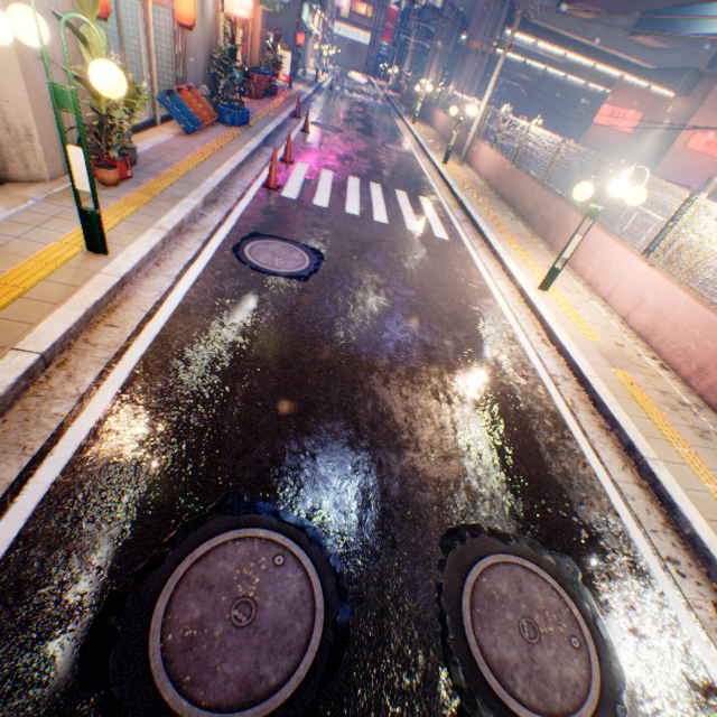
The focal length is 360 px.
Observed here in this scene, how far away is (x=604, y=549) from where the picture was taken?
10.9 feet

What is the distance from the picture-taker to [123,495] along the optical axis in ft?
8.57

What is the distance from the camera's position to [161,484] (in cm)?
274

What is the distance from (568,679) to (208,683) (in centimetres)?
237

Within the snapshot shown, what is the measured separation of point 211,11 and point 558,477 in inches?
577

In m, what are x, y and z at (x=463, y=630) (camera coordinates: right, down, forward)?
(0.74, 1.92, 2.53)

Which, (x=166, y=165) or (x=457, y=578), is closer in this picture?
(x=457, y=578)

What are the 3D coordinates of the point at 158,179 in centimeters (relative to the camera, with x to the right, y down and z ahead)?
(-358, -320, 643)

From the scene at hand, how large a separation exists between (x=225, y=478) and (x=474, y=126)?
17.2 meters

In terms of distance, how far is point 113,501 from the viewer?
2568 mm

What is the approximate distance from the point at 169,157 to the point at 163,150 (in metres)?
0.40

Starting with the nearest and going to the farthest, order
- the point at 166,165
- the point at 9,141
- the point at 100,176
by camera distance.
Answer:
the point at 9,141
the point at 100,176
the point at 166,165

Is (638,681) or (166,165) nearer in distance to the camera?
(638,681)

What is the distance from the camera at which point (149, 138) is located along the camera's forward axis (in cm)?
799

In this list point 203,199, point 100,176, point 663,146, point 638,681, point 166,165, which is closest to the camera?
point 638,681

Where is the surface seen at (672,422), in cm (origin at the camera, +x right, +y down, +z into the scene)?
(425, 87, 485)

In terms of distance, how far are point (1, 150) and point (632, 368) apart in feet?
31.7

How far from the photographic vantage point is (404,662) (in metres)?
2.31

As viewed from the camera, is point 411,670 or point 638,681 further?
point 638,681

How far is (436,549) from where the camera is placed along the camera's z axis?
2.92 meters

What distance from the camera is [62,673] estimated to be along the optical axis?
1894mm

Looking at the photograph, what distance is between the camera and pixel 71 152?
3.64m

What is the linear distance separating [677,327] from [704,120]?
1326 inches
